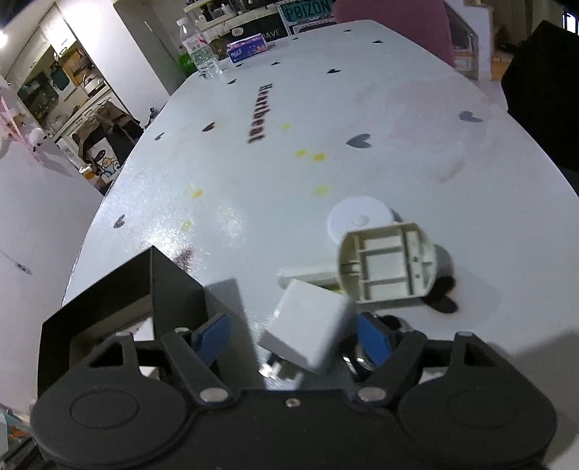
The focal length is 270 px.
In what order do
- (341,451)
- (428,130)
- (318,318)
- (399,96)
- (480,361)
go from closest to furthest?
(341,451), (480,361), (318,318), (428,130), (399,96)

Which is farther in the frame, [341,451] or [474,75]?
[474,75]

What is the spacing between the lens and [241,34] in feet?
4.554

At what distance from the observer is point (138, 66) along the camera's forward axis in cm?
139.8

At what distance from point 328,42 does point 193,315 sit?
2.334 feet

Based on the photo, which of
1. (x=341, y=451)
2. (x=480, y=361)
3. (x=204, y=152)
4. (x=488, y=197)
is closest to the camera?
(x=341, y=451)

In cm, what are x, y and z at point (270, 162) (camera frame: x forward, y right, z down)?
(30.3, -3.0, -10.3)

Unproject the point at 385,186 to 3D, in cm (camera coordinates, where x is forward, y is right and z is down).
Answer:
(23.2, 8.2, -5.9)

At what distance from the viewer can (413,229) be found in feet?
0.526

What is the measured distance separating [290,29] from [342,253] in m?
1.869

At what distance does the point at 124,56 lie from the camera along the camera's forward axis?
4.245 ft

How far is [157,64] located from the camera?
4.876 ft

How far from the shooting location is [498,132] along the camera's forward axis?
0.223m

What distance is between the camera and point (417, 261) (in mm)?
160

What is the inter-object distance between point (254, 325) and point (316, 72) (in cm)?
46.5

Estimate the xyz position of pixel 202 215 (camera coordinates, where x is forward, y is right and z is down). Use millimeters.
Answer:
(290, -106, -40)

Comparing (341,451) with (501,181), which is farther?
(501,181)

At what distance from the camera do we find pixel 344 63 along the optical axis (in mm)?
426

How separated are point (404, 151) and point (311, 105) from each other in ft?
0.584

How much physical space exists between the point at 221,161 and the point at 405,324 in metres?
0.302

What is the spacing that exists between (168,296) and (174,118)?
547mm

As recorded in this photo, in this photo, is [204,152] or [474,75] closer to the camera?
[204,152]

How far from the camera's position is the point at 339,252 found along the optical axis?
17.1cm
